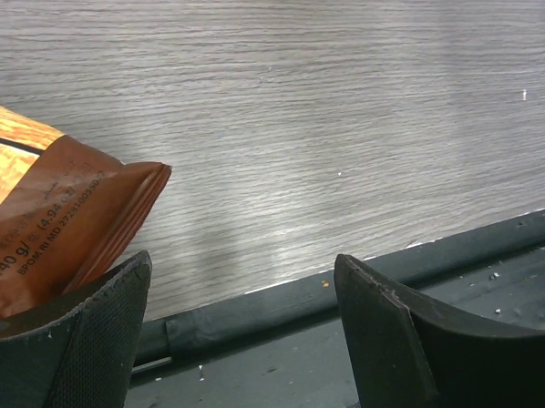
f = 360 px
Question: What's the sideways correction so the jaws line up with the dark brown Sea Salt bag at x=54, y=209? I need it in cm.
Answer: left: 5.9

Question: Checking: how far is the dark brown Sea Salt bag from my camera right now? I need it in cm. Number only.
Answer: 11.1

